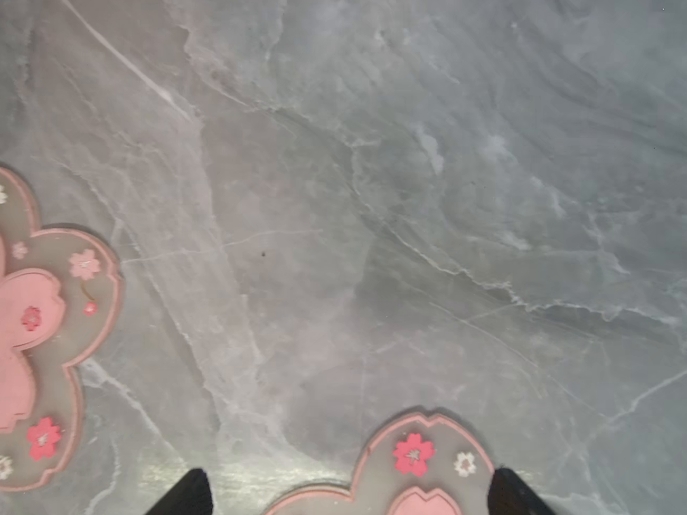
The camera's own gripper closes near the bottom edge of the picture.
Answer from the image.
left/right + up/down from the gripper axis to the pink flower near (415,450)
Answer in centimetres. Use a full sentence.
The sideways and vertical offset from the gripper's axis to the pink flower near (415,450) is 3.1 centimetres to the right and 4.7 centimetres down.
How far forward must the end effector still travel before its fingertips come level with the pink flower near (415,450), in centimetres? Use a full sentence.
The fingertips would come level with the pink flower near (415,450) after a forward move of 4.9 centimetres.
